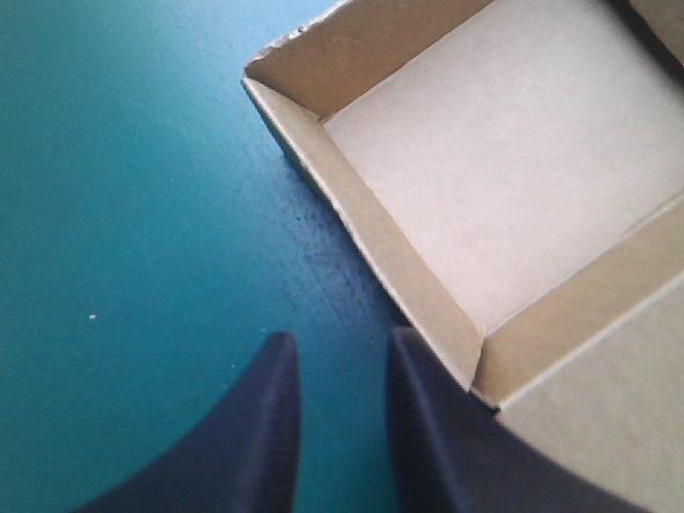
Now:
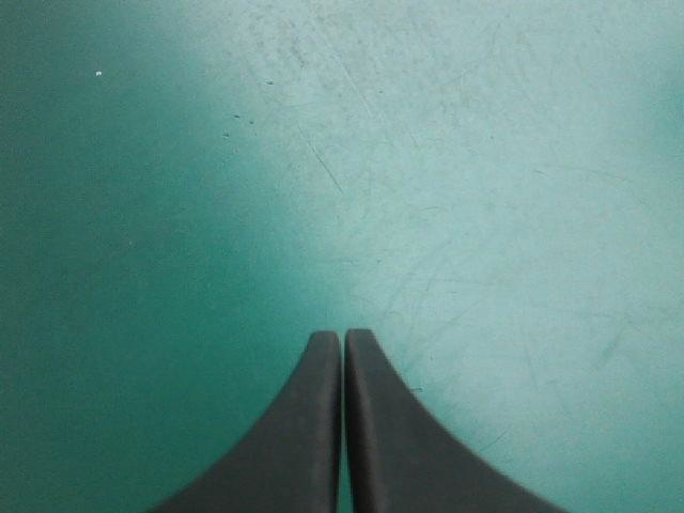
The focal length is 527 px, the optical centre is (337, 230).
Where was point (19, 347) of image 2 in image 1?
out of view
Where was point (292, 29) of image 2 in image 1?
[281, 269]
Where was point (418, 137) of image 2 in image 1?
hidden
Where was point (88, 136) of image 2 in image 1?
[89, 386]
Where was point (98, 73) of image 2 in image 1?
[92, 315]
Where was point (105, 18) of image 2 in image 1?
[92, 254]
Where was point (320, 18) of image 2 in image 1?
[308, 257]
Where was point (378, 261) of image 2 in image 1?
out of view
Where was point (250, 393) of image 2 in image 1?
out of view
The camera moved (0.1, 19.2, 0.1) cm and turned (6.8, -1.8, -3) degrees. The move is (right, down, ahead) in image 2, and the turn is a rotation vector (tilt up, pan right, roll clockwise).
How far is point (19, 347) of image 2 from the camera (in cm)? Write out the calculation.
In image 1: out of view, so can't triangulate
Estimated depth ≈ 30.1 cm
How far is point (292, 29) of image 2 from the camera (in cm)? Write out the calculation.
In image 1: (281, 269)
Lens distortion: small
Corrected for the turn = (281, 269) rotated by (-6.8, 1.8, 3) degrees = (293, 330)
Shift in y = 330 - 29 = 301 px
Pixels from centre = 330 - 230 = 100 px
Depth = (focal length × move down - pixels from centre × move ahead) / shift = (527 × 19.2 - 100 × 0.1) / 301 = (10118.4 - 10) / 301 = 10108.4 / 301 = 33.6 cm
